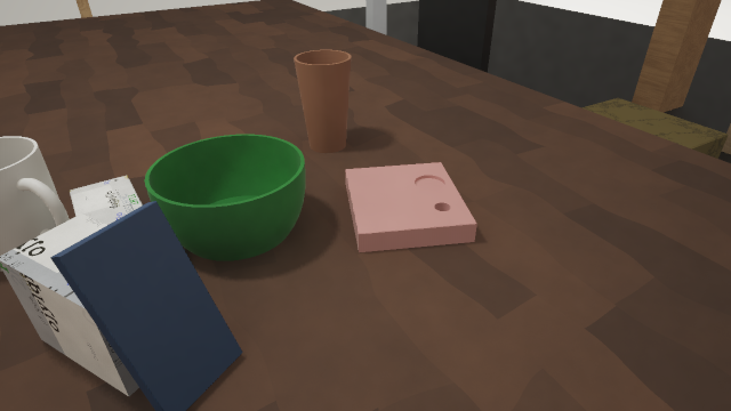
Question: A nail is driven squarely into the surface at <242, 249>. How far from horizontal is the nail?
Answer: ~24°

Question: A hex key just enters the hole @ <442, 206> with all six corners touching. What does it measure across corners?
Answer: ~1.5 centimeters

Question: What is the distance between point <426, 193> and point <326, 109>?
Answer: ~16.9 centimeters

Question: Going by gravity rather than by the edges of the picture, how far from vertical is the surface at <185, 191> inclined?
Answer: ~17°

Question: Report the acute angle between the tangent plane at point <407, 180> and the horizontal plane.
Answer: ~0°

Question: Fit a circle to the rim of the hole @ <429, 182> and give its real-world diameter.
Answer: ~3.1 centimeters

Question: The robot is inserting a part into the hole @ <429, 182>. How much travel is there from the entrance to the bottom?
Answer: ~0.4 centimeters

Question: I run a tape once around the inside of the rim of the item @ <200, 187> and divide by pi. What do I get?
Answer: ~12.9 centimeters

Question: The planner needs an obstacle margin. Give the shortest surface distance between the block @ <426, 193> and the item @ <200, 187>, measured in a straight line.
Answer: ~4.5 centimeters

